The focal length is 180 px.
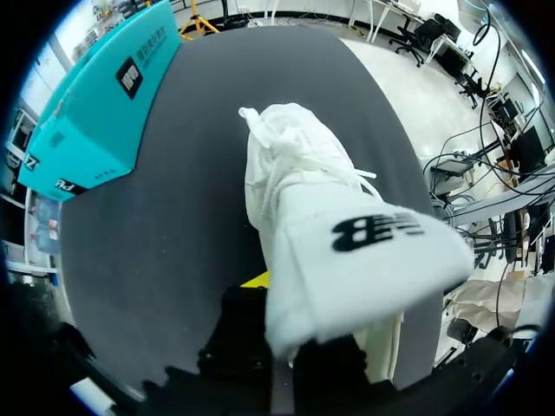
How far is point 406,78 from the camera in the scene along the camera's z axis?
1.403 meters

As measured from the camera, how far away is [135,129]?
0.184m

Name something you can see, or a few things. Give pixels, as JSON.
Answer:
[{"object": "white fabric tongue", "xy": [364, 261]}]

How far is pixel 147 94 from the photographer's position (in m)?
0.200

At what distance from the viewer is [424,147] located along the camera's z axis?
1.150 m

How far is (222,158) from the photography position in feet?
0.647

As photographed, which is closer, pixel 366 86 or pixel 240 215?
pixel 240 215

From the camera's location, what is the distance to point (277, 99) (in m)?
0.222

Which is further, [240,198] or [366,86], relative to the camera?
[366,86]

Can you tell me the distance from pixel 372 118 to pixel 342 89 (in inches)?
2.64

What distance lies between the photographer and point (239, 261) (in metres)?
0.172

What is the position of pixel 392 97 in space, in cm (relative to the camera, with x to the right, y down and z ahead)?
(104.1, -100.2, 127.1)

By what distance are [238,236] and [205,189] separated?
0.208 feet

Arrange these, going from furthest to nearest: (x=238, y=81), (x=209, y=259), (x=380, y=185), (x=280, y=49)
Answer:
(x=280, y=49) > (x=238, y=81) > (x=380, y=185) > (x=209, y=259)

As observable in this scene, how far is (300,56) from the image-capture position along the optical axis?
0.837 ft

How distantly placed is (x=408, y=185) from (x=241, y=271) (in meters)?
0.233

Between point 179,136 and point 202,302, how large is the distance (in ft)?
0.671

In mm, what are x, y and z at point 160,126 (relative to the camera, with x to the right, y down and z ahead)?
(-177, -112, 207)
